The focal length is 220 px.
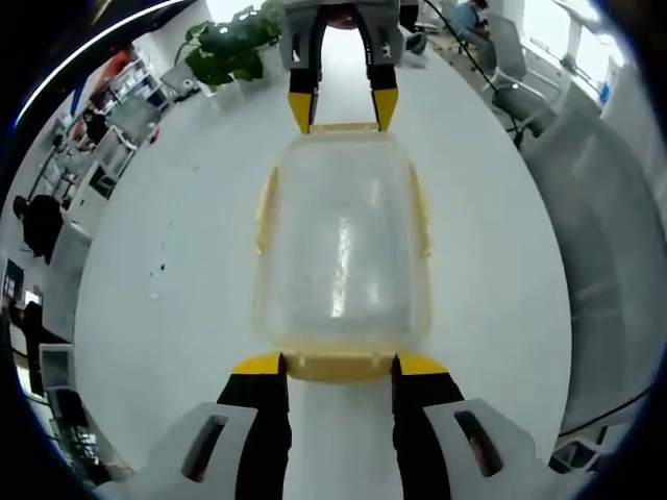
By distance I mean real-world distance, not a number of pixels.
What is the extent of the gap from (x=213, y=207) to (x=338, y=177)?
0.693 feet

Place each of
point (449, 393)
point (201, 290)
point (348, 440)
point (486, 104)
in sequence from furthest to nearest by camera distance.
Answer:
1. point (486, 104)
2. point (201, 290)
3. point (348, 440)
4. point (449, 393)

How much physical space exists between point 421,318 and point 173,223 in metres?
0.400

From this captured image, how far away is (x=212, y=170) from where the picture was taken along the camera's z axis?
13.44 inches

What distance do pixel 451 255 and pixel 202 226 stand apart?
0.336 metres

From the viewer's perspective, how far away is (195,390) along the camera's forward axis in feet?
0.626

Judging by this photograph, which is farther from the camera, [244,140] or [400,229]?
[244,140]

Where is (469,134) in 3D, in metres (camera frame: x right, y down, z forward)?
(0.217, -0.193, 0.285)

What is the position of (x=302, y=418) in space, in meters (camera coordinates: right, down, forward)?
(-0.036, 0.164, 0.169)

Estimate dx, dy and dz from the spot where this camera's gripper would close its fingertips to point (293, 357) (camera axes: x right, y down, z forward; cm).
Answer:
(-2.2, 0.6, -1.9)

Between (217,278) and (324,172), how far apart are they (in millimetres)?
182

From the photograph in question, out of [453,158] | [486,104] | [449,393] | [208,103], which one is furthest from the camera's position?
[208,103]

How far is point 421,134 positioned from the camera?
0.967 feet

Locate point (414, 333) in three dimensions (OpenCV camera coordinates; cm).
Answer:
(6.8, 7.6, 18.4)

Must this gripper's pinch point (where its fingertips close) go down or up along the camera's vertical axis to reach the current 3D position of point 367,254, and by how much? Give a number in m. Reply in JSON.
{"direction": "up", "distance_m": 0.047}

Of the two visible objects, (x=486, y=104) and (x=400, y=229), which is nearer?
(x=400, y=229)

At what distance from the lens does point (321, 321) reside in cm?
18.8

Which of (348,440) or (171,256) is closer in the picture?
(348,440)

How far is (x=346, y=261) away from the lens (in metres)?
0.206

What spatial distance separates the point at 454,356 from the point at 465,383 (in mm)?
33

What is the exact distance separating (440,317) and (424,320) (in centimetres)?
1.8

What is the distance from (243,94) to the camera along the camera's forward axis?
48.3 cm

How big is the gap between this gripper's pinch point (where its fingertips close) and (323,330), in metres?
0.064

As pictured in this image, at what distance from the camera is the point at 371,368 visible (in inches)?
4.11

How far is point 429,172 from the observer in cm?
26.3

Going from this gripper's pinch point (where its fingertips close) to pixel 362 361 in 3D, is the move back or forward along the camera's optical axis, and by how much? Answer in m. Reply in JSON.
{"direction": "back", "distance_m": 0.019}

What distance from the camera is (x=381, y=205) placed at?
218mm
